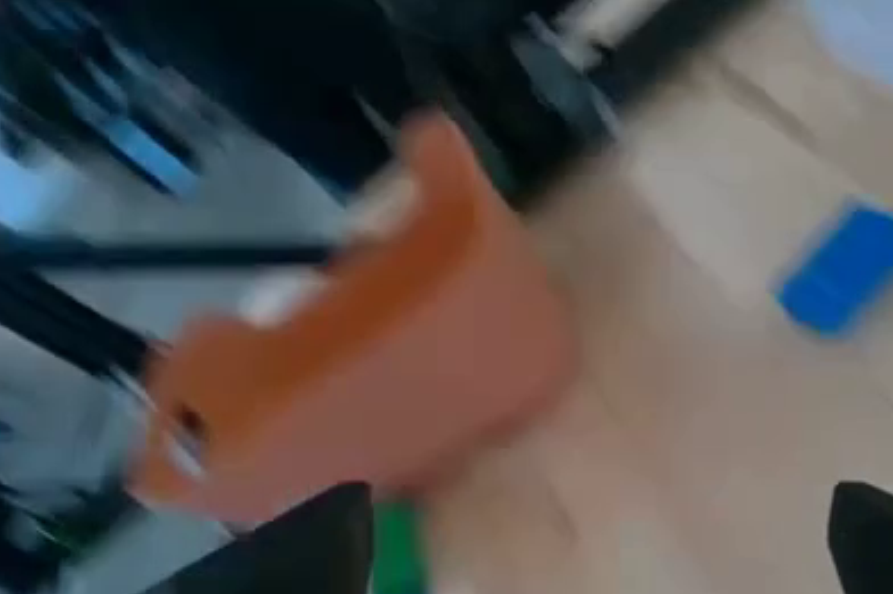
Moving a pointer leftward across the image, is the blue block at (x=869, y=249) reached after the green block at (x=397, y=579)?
no
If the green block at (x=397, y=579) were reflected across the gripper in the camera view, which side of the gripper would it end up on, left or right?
right
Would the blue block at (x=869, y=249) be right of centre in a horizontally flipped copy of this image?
no
